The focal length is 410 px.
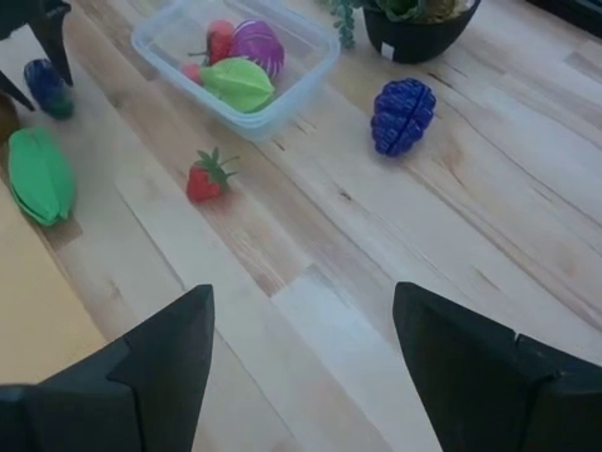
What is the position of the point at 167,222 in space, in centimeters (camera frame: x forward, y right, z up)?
(33.3, -11.2, 0.3)

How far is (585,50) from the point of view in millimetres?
407

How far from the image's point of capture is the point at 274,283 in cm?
30.8

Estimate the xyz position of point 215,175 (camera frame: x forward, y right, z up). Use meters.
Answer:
(0.322, -0.069, 0.041)

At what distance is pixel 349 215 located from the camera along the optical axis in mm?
333

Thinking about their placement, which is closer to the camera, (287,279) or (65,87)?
(287,279)

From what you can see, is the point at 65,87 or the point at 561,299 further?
the point at 65,87

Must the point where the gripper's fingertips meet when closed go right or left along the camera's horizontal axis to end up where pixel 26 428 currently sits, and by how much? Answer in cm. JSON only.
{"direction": "left", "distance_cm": 2.5}

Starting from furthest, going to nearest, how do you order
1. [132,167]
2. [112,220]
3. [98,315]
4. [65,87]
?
[65,87] → [132,167] → [112,220] → [98,315]

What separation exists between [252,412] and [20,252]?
0.735 ft

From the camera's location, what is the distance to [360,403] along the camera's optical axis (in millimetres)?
269

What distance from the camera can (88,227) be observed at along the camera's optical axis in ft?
1.093

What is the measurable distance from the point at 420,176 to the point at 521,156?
8.6 centimetres

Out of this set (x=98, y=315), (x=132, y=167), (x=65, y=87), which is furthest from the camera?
(x=65, y=87)

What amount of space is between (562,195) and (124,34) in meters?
0.462

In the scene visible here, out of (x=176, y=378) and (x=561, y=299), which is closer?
(x=176, y=378)

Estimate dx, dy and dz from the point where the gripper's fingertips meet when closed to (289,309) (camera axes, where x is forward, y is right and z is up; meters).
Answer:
(0.188, -0.010, -0.042)

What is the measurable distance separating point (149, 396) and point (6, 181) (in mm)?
385

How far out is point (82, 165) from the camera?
36.3cm

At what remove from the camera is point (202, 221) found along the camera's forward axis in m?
0.333

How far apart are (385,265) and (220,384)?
0.484 ft

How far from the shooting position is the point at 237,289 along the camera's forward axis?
0.306m

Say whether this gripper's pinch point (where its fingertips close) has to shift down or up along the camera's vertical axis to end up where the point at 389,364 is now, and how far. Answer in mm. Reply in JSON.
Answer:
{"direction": "down", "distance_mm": 75}

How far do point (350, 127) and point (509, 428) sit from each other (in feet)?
1.085

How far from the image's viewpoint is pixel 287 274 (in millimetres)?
311

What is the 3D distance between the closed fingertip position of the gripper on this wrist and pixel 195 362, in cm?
3.6

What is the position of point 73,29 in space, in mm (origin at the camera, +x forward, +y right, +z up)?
(454, -267, 230)
